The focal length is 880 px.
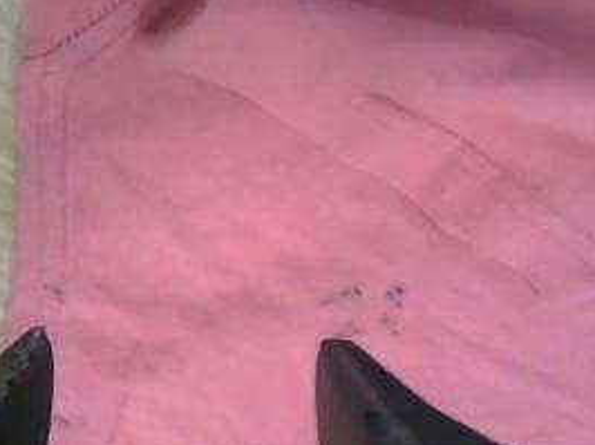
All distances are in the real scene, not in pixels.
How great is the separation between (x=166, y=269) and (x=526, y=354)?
0.12m

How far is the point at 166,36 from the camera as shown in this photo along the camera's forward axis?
242mm

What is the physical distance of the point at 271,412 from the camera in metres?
0.30

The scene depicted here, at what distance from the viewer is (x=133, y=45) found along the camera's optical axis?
243mm

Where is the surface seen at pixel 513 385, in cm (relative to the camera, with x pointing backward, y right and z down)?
(-29.8, 7.1, 5.4)

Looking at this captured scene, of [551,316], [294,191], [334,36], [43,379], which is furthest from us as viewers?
[551,316]

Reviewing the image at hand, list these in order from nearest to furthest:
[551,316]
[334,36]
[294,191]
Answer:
[334,36], [294,191], [551,316]

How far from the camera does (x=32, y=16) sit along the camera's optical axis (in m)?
0.24

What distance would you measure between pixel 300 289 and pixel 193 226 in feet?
0.13

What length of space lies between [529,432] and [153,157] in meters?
0.16

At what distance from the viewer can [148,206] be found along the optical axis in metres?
0.27

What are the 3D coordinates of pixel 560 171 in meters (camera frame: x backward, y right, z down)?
(-0.260, 0.074, -0.014)

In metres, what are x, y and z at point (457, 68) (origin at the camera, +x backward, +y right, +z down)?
(-0.246, 0.043, -0.042)

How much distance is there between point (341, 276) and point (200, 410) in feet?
0.24

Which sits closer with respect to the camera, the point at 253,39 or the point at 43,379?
the point at 43,379

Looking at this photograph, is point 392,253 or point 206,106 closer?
point 206,106

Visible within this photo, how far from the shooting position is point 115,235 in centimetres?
27.2

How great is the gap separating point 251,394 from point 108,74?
0.12 metres

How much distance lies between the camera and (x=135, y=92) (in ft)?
0.82

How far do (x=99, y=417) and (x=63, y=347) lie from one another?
3.2cm

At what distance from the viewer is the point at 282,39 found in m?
0.24

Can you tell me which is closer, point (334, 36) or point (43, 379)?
point (43, 379)

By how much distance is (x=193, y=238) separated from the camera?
0.27 metres
